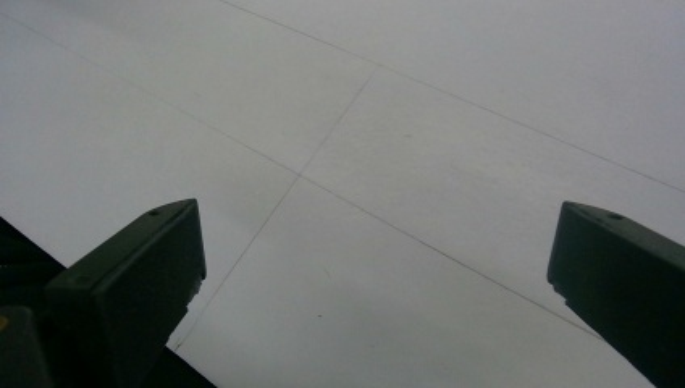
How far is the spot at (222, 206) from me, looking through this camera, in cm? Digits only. 19.8
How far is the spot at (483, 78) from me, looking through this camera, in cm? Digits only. 22.1
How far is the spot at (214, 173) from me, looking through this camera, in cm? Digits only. 20.7
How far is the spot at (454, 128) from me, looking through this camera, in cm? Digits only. 20.8
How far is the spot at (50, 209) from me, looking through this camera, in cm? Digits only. 20.4
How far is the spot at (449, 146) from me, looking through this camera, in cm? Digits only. 20.4
